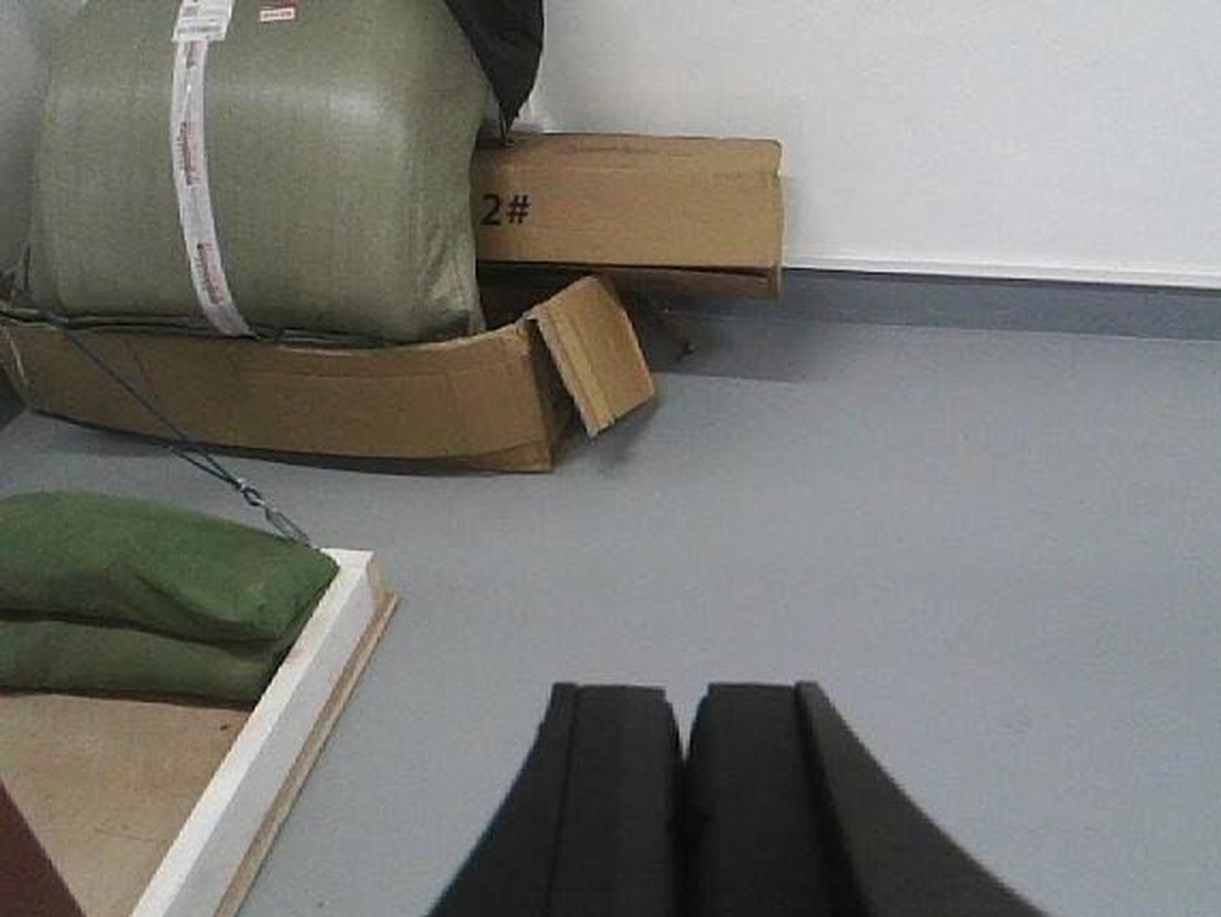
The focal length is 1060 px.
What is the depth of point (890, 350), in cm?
200.0
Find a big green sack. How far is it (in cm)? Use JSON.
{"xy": [151, 566], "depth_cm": 123.3}
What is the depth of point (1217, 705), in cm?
130.2
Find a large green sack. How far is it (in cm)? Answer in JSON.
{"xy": [345, 108], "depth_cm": 145.0}
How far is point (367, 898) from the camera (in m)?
1.110
